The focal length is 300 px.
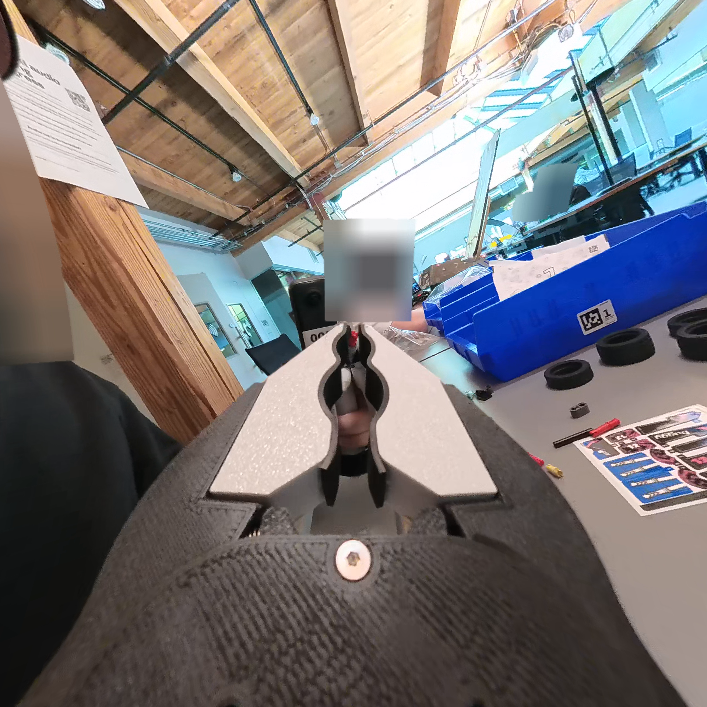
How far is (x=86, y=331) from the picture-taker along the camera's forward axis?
277.1cm

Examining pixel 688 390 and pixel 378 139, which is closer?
pixel 688 390

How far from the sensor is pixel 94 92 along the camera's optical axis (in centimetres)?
240.2

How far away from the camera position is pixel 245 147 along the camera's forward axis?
383.4 centimetres

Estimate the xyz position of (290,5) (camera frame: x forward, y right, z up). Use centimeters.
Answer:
(254.2, -53.8, 298.4)

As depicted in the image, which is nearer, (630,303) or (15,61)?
(15,61)

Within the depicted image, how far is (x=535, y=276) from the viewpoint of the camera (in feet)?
1.695

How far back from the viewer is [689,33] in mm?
4028

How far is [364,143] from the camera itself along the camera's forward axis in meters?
4.825

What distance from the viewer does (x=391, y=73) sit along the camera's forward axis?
387.8 centimetres

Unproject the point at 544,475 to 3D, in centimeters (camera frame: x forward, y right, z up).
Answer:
(6.8, 4.3, -2.8)

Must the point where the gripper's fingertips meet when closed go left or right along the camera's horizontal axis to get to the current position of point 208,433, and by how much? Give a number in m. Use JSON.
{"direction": "left", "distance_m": 0.038}

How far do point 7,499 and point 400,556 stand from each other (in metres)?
0.293

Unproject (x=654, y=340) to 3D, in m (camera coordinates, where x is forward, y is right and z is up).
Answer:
(0.317, 0.322, 0.014)

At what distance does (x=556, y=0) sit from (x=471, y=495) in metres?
6.044

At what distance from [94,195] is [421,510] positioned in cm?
103.9

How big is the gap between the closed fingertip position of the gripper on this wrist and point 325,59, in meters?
4.411

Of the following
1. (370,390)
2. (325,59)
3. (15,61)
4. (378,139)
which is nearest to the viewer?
(370,390)

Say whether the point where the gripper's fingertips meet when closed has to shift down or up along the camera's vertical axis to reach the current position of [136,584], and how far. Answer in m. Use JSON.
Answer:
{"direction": "down", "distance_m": 0.053}

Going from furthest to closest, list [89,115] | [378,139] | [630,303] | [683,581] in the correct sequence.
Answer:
[378,139] > [89,115] > [630,303] > [683,581]

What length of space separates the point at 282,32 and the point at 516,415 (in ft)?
12.953

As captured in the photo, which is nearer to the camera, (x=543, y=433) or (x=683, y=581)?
(x=683, y=581)

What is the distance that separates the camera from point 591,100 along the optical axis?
3174 mm

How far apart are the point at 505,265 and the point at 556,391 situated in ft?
1.065

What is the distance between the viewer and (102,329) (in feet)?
2.511

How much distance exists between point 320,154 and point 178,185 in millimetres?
2318

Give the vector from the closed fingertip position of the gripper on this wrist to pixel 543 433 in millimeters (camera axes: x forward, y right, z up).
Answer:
(115, 171, -87)
